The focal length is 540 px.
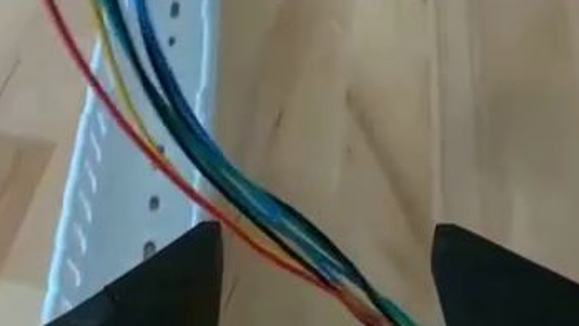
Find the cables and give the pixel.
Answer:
(180, 130)

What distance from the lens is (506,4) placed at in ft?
1.163

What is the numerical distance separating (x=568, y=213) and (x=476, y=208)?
0.047 m

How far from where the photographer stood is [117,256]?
235mm

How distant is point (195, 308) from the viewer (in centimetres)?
8.2

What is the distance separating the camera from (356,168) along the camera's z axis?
0.273 metres

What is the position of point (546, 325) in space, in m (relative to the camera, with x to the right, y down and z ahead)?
(0.033, 0.021, 0.069)

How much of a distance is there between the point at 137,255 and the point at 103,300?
172mm

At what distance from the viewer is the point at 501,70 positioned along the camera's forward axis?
1.049 ft

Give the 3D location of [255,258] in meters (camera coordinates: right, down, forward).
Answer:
(-0.015, 0.043, 0.243)

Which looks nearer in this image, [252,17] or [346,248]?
[346,248]

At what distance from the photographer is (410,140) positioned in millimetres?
286

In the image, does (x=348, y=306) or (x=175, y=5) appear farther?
(x=175, y=5)

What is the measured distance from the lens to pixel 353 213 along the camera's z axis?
259 millimetres

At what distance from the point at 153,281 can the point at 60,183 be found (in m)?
0.199

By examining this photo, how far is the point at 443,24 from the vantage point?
0.338 metres

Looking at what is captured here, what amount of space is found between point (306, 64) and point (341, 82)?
23 mm
